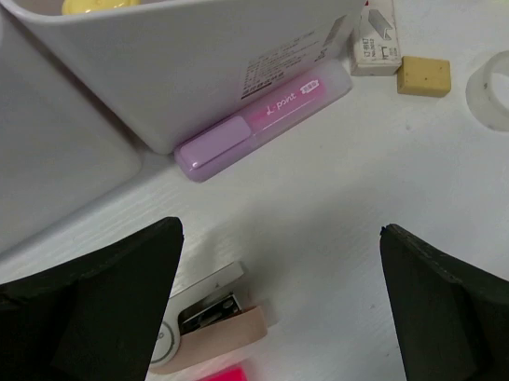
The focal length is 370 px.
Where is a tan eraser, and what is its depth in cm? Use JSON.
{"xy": [422, 76], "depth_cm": 23.6}
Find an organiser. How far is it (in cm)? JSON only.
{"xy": [217, 33], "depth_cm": 13.6}
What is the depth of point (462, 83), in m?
0.253
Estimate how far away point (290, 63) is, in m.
0.203
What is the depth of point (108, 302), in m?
0.094
